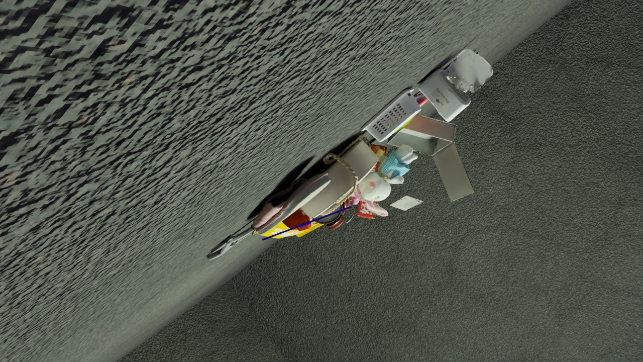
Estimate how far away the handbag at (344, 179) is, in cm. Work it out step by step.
Edge pixels: (369, 146), (307, 215)
Actual size ≈ 21.8 cm
Size in pixels = √((369 - 307)² + (215 - 146)²) = 93 px
Focal length ≈ 460 px
Distance from the camera = focal length × actual size / size in pixels = 460 × 21.8 / 93 = 107.8 cm
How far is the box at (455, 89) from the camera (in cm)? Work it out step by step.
Edge pixels: (432, 105), (485, 60)
Actual size ≈ 15.3 cm
Size in pixels = √((485 - 432)² + (105 - 60)²) = 70 px
Distance from the camera = focal length × actual size / size in pixels = 460 × 15.3 / 70 = 100.5 cm
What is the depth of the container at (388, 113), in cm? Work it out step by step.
Edge pixels: (365, 131), (414, 89)
Actual size ≈ 13.8 cm
Size in pixels = √((414 - 365)² + (131 - 89)²) = 65 px
Distance from the camera = focal length × actual size / size in pixels = 460 × 13.8 / 65 = 97.7 cm
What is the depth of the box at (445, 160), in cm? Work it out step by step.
Edge pixels: (402, 128), (473, 192)
Actual size ≈ 29.2 cm
Size in pixels = √((473 - 402)² + (192 - 128)²) = 96 px
Distance from the camera = focal length × actual size / size in pixels = 460 × 29.2 / 96 = 139.9 cm
